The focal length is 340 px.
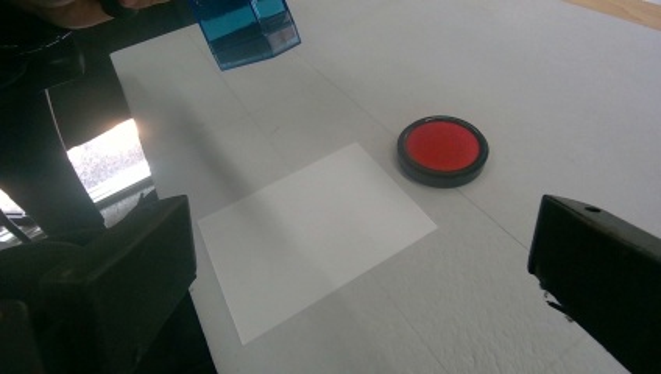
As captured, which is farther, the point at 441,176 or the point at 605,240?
the point at 441,176

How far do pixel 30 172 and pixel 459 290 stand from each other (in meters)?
0.445

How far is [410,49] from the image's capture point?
1.242 feet

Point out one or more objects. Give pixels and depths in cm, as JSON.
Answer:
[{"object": "paper", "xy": [312, 229], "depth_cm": 24.7}, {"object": "stamp", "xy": [245, 28], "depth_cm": 16.0}]

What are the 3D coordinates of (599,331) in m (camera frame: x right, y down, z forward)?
(0.058, 0.031, 0.073)

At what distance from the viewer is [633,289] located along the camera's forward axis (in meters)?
0.065

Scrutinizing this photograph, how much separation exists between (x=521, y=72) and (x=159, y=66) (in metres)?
0.410

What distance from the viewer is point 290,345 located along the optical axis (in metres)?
0.199

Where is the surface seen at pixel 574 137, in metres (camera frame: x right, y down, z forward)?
(0.196, -0.039, 0.269)

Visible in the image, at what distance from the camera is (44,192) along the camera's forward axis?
15.26 inches

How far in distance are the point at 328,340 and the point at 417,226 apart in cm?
9.6

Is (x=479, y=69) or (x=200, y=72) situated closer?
(x=479, y=69)

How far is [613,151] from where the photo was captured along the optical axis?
256mm

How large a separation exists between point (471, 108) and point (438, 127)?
51 mm

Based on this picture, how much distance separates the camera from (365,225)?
24.4cm

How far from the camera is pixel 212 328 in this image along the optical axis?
8.31 inches

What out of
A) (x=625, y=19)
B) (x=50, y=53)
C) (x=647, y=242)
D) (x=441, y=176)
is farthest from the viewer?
(x=625, y=19)

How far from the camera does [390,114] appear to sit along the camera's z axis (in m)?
0.314
